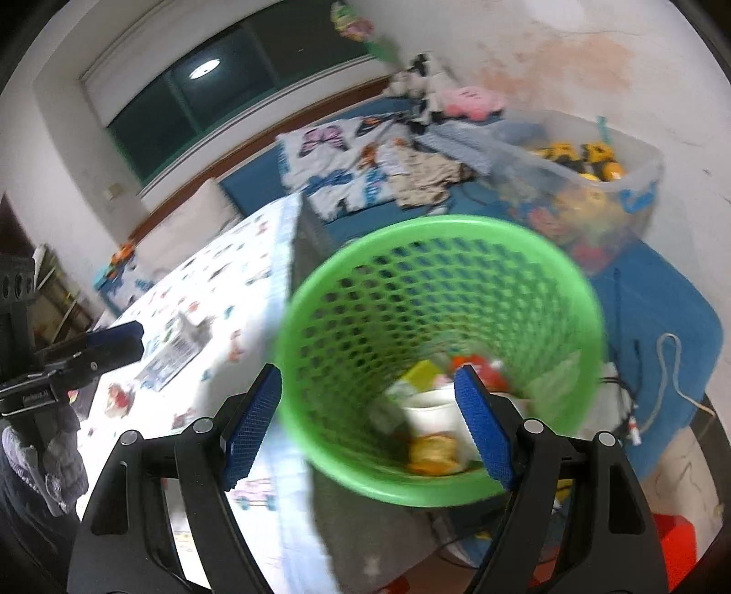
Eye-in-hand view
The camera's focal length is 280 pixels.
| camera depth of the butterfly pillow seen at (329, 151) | 42 inches |
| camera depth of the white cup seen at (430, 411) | 10 inches |
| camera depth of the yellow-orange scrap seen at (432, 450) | 9 inches |
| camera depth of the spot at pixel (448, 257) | 12 inches |
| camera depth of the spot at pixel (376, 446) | 11 inches |
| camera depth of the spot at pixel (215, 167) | 52 inches |
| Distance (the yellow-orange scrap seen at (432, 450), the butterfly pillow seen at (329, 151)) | 45 inches |
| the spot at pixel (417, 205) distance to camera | 36 inches |
